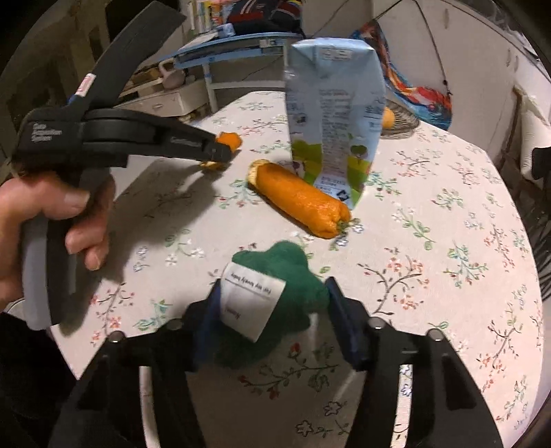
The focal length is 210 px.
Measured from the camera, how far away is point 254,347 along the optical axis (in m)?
0.100

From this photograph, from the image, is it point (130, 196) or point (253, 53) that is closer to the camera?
point (130, 196)

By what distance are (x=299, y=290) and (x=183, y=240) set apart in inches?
3.86

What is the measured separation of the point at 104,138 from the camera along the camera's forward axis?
0.200 ft

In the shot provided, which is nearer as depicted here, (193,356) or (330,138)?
(193,356)

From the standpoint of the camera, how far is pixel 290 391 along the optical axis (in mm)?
85

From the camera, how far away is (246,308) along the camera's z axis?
0.317 ft

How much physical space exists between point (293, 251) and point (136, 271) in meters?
0.119

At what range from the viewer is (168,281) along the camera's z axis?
0.128 metres

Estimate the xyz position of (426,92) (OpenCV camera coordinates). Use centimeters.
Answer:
(72.3, -66.1, 64.9)

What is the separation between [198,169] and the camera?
204mm

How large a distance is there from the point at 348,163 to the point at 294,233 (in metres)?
0.062

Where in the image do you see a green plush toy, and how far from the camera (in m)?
(286, 265), 0.106 m

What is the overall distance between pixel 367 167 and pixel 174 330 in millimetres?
146

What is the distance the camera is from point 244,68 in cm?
110.9

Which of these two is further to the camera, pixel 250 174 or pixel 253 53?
pixel 253 53

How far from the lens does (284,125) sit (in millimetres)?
255

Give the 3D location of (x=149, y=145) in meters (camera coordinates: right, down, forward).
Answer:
(-0.060, -0.041, 0.083)
